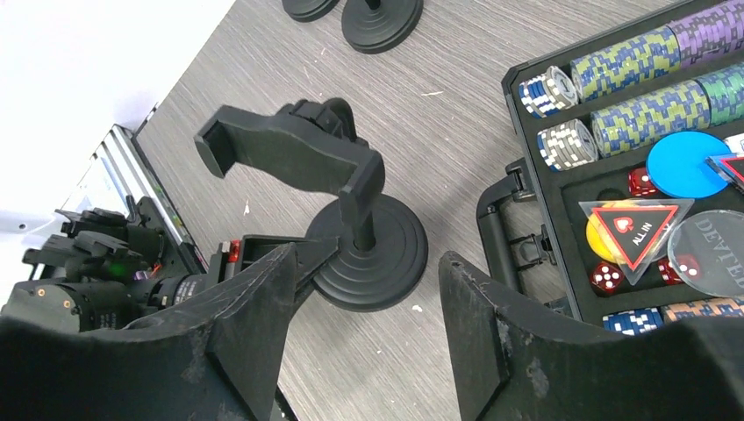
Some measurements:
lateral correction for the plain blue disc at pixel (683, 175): Right.
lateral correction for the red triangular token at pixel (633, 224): Right.
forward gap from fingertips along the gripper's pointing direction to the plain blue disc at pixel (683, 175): 107 millimetres.
